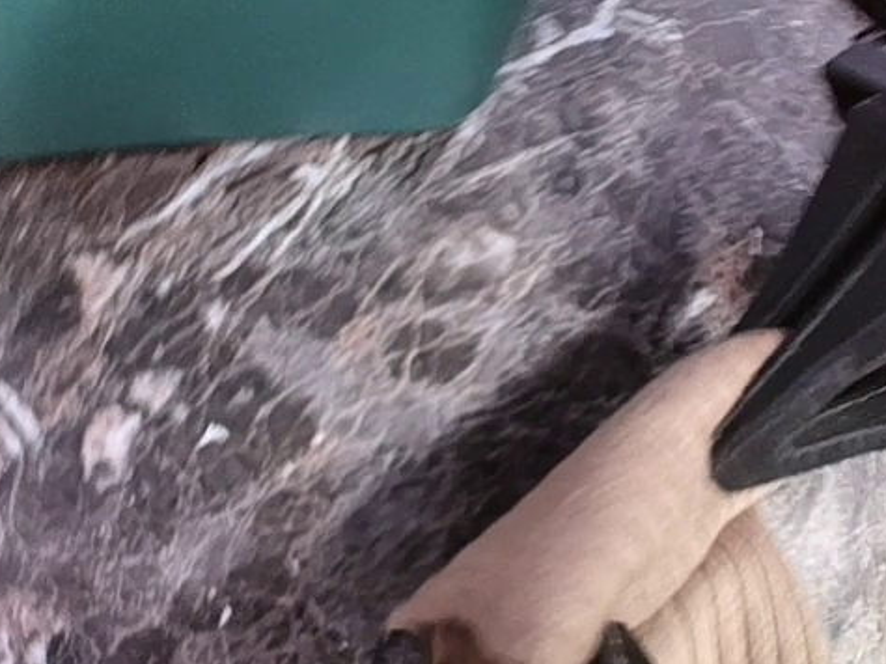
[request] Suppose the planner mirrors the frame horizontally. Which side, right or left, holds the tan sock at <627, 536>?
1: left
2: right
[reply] 1
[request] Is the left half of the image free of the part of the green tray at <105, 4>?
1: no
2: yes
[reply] 1
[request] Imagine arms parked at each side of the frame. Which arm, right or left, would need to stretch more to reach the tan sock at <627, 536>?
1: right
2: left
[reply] 2
